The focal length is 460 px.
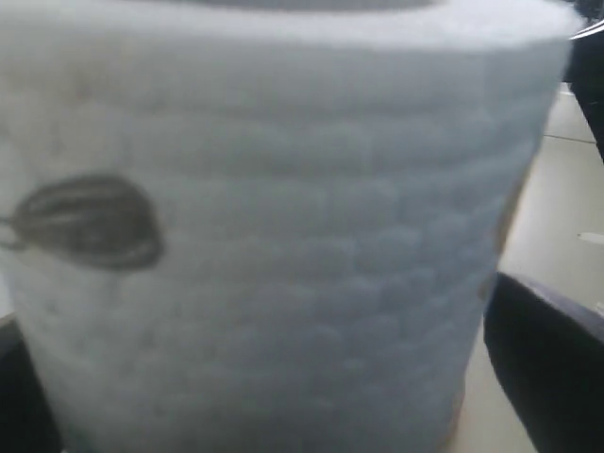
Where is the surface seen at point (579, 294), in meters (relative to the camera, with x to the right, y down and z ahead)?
(0.229, 0.073, 0.384)

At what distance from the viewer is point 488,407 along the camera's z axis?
0.914 ft

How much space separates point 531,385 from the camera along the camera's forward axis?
0.329 feet

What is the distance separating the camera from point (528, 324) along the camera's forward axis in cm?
10.1

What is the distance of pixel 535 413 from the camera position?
9.9 cm

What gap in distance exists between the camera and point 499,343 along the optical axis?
0.369 feet

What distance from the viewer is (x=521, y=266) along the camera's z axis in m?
0.415

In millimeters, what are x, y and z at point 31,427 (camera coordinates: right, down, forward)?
(-48, 40, 84)

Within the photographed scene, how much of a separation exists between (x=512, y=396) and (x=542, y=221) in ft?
1.395

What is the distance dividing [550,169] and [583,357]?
580 mm

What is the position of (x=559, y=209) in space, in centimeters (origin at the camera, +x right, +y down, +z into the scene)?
(27.9, 0.4, 50.6)

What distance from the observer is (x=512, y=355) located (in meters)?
0.107

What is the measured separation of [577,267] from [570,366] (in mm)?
383

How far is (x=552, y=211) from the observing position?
50.2 centimetres

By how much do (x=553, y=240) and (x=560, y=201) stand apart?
0.296ft

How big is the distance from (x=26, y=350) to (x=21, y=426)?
0.042 ft

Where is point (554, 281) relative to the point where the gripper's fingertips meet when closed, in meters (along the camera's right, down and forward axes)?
(0.214, 0.033, 0.278)

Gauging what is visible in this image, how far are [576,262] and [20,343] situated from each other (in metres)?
0.455

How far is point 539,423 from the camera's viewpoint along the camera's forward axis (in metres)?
0.098
